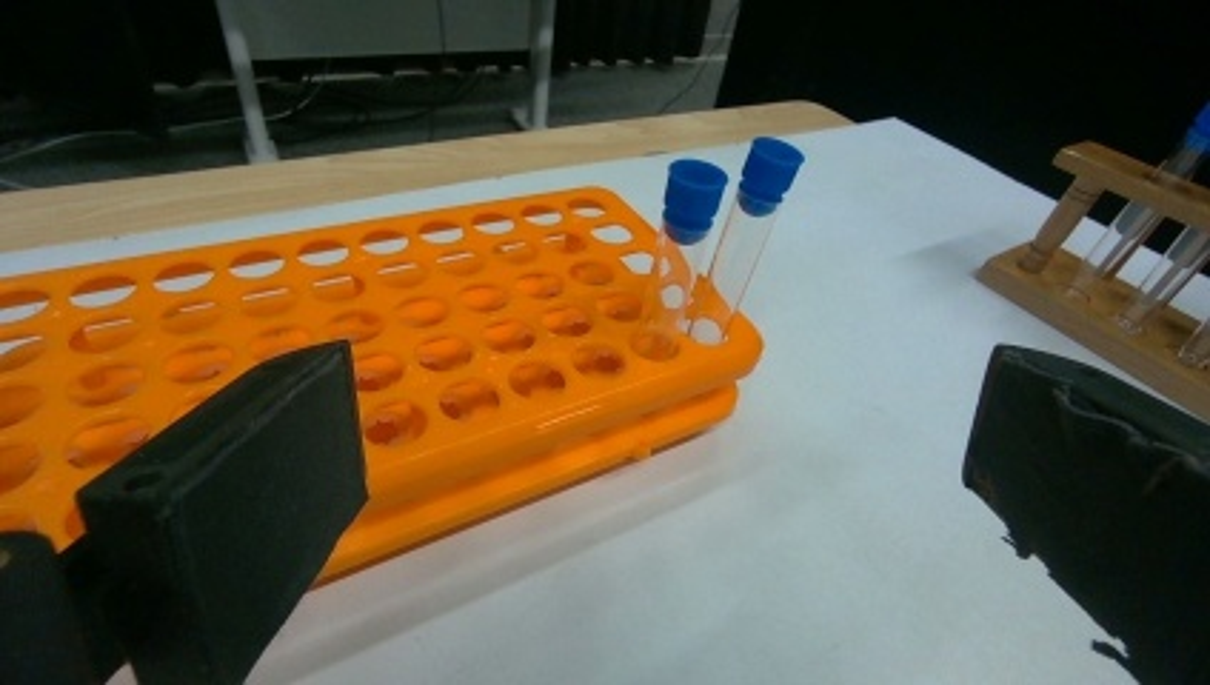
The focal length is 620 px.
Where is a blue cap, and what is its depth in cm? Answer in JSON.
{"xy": [694, 178], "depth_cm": 17.0}
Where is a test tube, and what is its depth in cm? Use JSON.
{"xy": [774, 161], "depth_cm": 17.9}
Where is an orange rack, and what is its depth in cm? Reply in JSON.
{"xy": [480, 295], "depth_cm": 22.8}
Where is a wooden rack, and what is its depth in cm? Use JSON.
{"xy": [1025, 272], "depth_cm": 36.2}
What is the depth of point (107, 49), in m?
1.23
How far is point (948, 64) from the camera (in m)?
1.04
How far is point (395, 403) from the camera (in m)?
0.18
